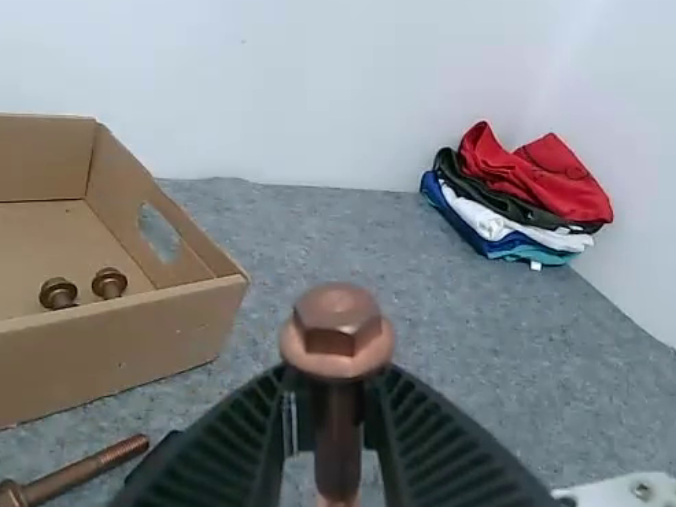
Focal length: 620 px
[request] Please determine how far apart the copper bolt at (x=335, y=332) and the cardboard box at (x=84, y=347) are. No need to be exact. Write numbers in words.
[reply] Two hundred twenty-six millimetres
[request] Which is closer to the camera if you compare the copper bolt at (x=335, y=332) and the cardboard box at (x=84, y=347)?
[reply] The copper bolt
[request] So how far away from us is the spot at pixel (x=444, y=389) in this picture? No need to be exact. Write numbers in words.
[reply] Four hundred fifty-five millimetres
[request] Checking: how far is the spot at pixel (x=614, y=235) from my camera right now? No need to be exact. Write numbers in words.
[reply] Seven hundred eight millimetres
[request] How far into the scene is the spot at pixel (x=346, y=32), counting from the camera? No need to be exact. Write numbers in words.
[reply] Five hundred seventy-one millimetres
